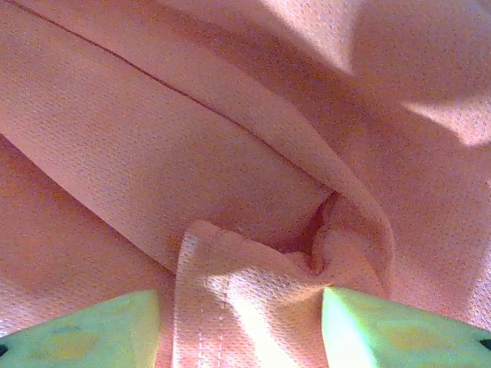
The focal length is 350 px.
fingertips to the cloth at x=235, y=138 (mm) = 48
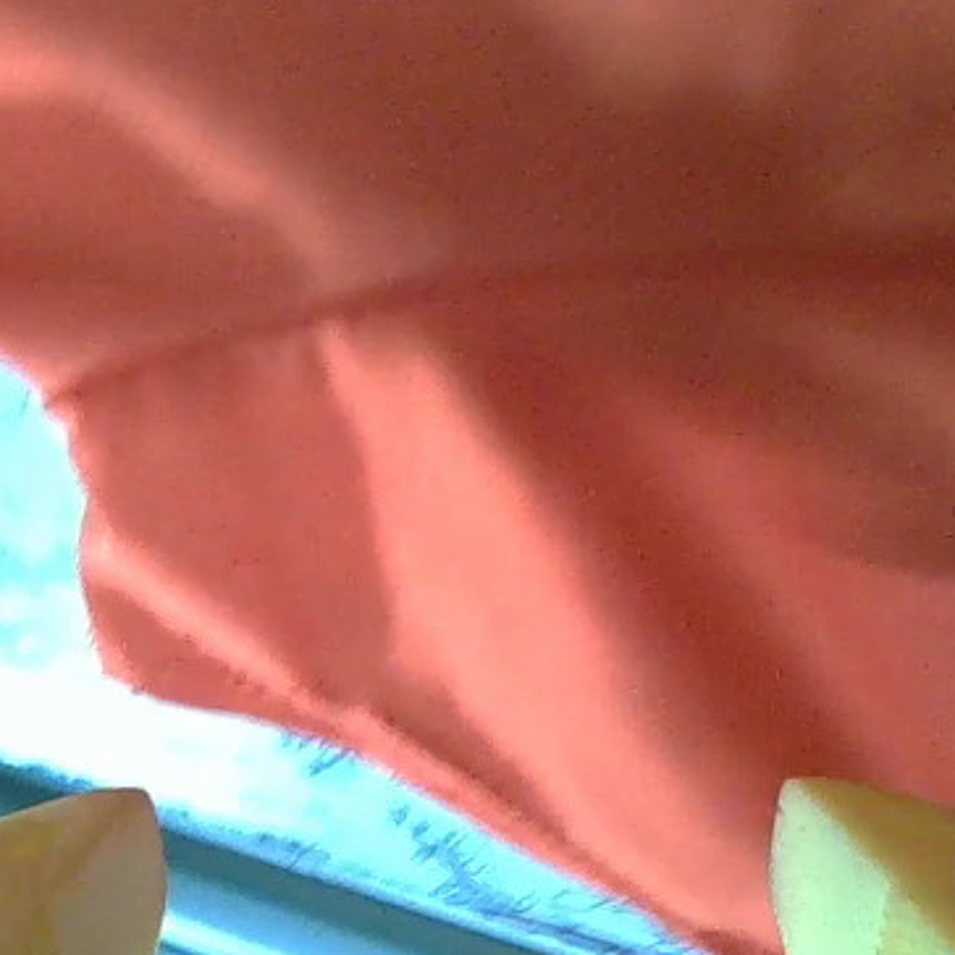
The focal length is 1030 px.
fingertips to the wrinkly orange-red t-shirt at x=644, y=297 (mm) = 60
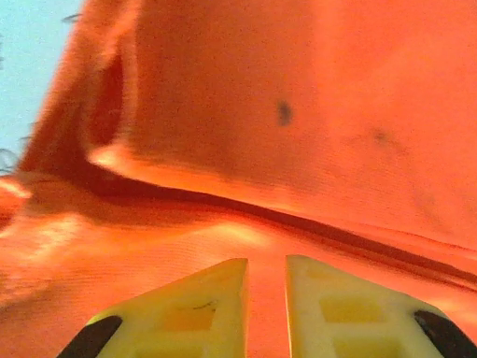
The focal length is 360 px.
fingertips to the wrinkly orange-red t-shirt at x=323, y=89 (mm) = 64
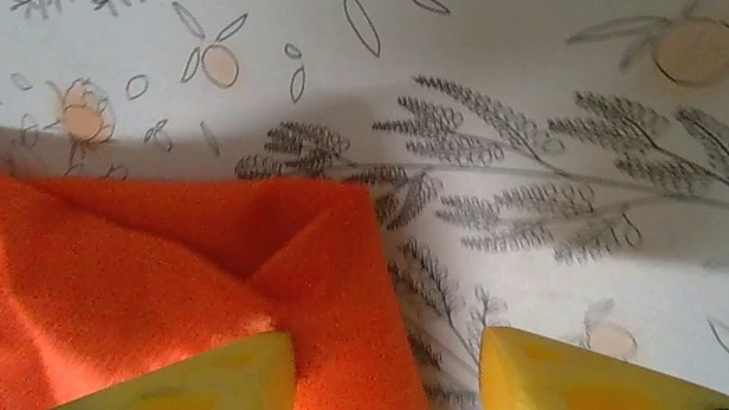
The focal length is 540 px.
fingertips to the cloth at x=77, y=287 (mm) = 80
